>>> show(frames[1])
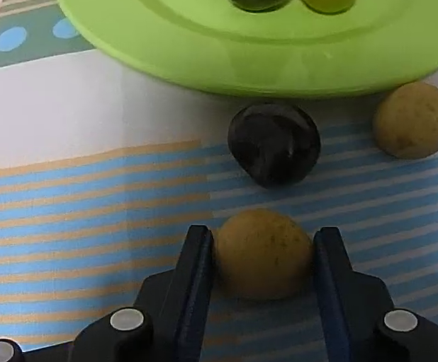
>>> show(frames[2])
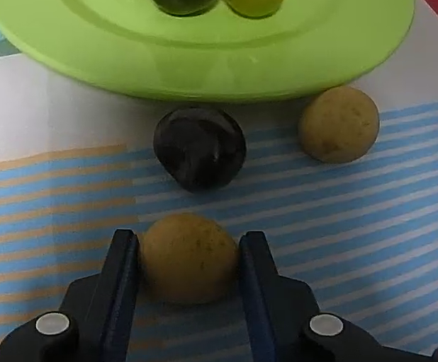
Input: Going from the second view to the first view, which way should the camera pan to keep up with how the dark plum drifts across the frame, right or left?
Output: right
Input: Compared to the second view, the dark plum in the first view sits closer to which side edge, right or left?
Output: right
